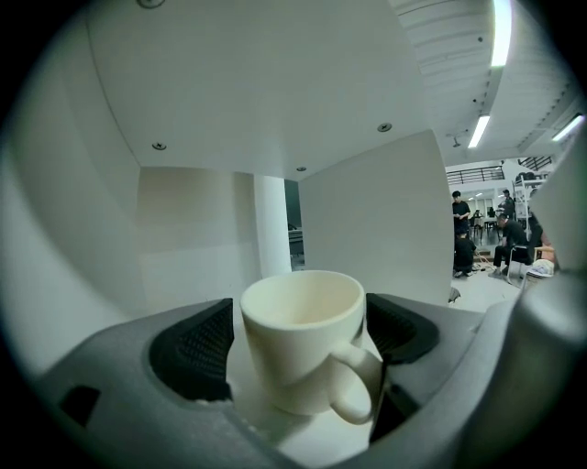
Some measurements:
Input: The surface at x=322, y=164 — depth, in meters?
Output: I'd estimate 0.198 m.
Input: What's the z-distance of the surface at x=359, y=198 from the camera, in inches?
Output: Maybe 6.8 in.
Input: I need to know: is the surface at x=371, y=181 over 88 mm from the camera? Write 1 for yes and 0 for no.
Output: 1
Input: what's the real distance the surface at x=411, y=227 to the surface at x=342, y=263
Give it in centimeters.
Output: 10.8 cm
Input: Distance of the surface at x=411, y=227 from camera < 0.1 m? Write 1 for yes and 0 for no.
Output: 0
